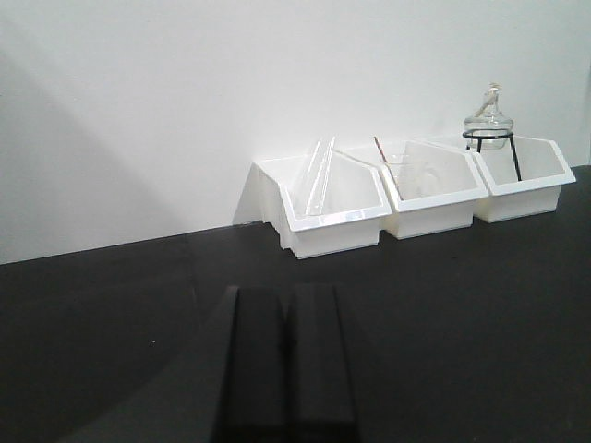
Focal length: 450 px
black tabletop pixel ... 480,305
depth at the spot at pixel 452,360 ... 16.1 inches
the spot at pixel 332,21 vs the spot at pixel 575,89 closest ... the spot at pixel 332,21
